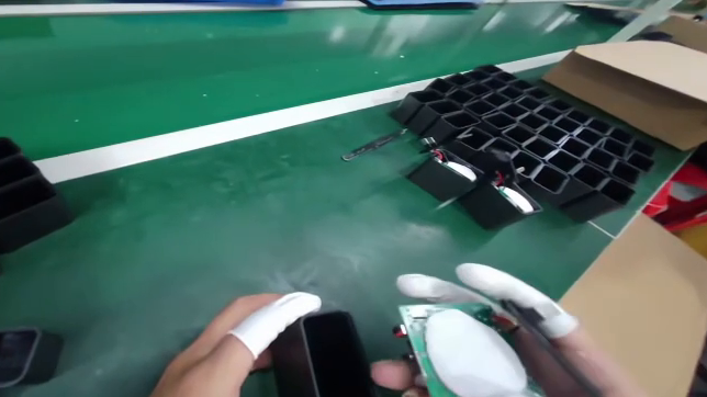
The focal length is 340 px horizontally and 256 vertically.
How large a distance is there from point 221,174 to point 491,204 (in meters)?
0.307

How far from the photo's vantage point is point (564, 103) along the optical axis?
2.044 feet

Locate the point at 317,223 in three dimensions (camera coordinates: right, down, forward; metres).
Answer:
(-0.037, 0.031, 0.349)

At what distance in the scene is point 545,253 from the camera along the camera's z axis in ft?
1.454

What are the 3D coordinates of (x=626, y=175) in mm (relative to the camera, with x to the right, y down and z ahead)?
(334, -46, 513)

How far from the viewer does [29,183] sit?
0.700 ft

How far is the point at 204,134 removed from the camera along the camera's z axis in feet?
1.190

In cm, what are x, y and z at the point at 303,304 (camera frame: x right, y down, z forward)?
(-3.0, 7.6, 20.7)

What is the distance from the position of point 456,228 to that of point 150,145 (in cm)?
34.9

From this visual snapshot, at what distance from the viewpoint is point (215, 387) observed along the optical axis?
159 millimetres

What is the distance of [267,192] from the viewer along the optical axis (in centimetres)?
35.0

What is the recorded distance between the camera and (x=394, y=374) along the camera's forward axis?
18.7 cm

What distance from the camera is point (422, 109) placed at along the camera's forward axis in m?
0.475

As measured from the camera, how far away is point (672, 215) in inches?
78.33
